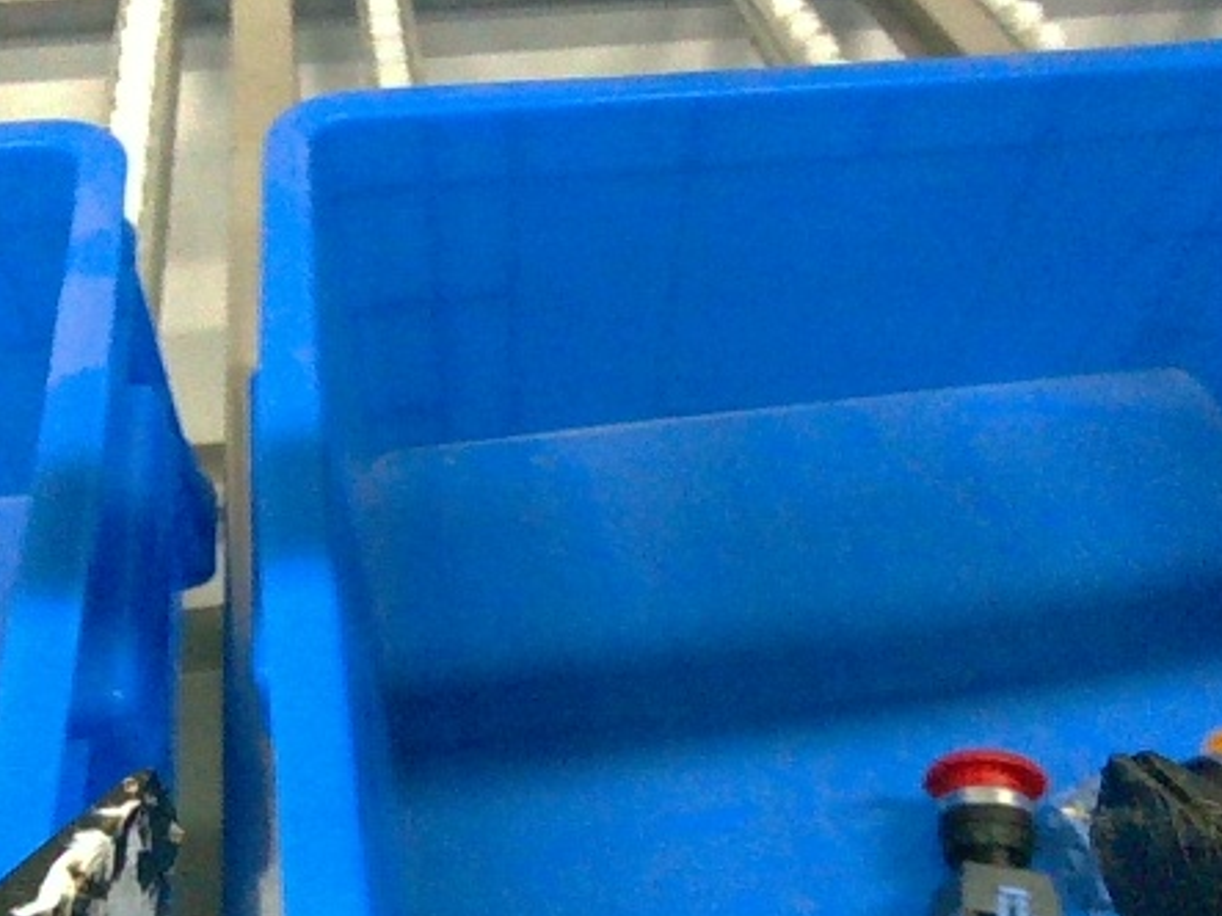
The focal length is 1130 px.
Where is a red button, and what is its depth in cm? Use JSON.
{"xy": [988, 776], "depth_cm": 35.7}
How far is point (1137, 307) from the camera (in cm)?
49.3
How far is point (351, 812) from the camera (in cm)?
20.2
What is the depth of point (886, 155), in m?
0.402
